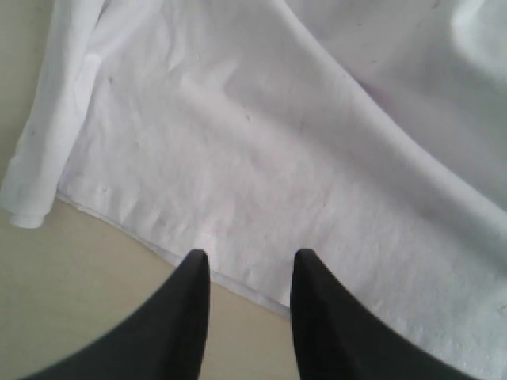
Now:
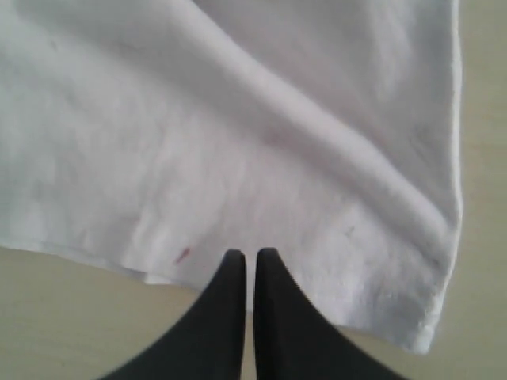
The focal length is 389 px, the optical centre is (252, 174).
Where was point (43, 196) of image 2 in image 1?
[219, 234]
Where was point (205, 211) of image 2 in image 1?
[359, 268]
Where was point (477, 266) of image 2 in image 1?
out of view
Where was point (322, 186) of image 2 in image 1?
[478, 262]
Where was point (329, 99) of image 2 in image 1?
[489, 185]
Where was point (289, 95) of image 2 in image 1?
[450, 177]
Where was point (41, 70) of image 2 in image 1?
[236, 137]
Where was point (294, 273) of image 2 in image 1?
[441, 340]
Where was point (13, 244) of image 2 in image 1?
hidden
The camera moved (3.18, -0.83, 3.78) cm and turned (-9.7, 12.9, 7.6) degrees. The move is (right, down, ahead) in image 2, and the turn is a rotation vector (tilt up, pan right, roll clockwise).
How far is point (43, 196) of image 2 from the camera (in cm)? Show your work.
Match in image 1: (219, 234)
Lens distortion: small
With the camera's turn undone = (219, 234) rotated by (9.7, -12.9, -7.6) degrees = (133, 179)
Shift in x = 133 - 43 = 90 px
Pixels from centre = 133 - 252 = -119 px
Depth = (focal length * move right - pixels from centre * move ahead) / shift = (389 * 3.18 - (-119) * 3.78) / 90 = (1237.02 - (-449.82)) / 90 = 1686.84 / 90 = 18.7 cm
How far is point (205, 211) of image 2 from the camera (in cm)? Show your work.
Match in image 1: (359, 268)
Lens distortion: small
With the camera's turn undone = (359, 268) rotated by (9.7, -12.9, -7.6) degrees = (274, 190)
Shift in x = 274 - 205 = 69 px
Pixels from centre = 274 - 252 = 22 px
Depth = (focal length * move right - pixels from centre * move ahead) / shift = (389 * 3.18 - 22 * 3.78) / 69 = (1237.02 - 83.16) / 69 = 1153.86 / 69 = 16.7 cm
